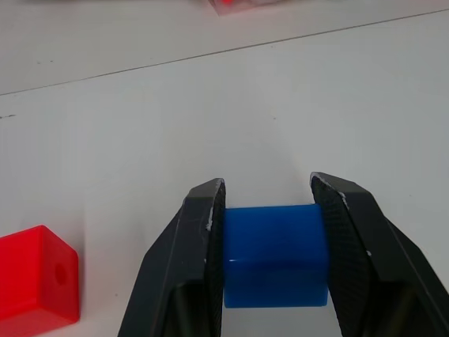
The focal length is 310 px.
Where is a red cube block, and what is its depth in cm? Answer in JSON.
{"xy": [29, 285], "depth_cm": 9.5}
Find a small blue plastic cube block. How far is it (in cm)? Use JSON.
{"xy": [274, 252], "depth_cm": 7.6}
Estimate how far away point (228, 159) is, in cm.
15.8
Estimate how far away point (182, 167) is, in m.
0.157
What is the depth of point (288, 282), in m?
0.079
